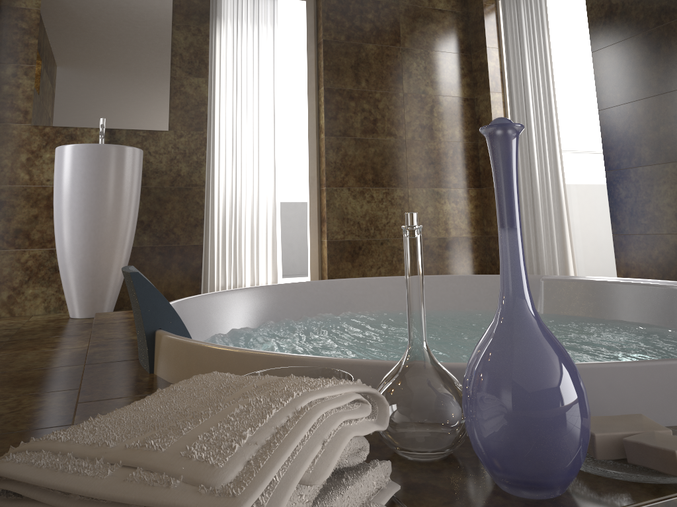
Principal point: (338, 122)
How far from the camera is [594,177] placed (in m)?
4.13

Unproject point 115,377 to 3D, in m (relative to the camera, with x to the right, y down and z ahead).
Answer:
(-0.45, 0.52, 1.16)

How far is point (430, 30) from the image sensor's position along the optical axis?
448 cm

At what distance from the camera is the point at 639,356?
56.4 inches

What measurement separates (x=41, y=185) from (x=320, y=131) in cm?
179

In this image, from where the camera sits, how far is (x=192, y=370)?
106cm

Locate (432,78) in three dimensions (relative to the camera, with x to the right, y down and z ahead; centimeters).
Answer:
(73, -34, 441)

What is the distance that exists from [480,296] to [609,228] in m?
2.11

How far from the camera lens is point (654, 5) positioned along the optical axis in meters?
3.03

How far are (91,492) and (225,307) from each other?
5.33 feet

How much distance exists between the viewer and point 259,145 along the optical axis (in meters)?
3.80

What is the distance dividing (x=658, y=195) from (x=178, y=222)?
272cm

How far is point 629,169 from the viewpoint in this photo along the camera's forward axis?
313 cm

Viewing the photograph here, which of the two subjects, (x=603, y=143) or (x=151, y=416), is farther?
(x=603, y=143)

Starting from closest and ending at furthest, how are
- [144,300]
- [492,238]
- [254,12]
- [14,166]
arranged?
1. [144,300]
2. [14,166]
3. [254,12]
4. [492,238]

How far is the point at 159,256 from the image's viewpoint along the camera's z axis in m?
3.45

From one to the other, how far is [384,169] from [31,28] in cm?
245

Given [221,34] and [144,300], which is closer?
[144,300]

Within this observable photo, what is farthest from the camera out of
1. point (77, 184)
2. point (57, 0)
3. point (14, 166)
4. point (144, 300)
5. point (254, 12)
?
point (254, 12)

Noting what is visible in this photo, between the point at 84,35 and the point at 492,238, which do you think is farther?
the point at 492,238

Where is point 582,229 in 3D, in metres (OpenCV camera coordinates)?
(1.74, 0.77, 4.09)

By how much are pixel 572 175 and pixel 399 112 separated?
4.38 feet

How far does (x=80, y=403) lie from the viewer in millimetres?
985
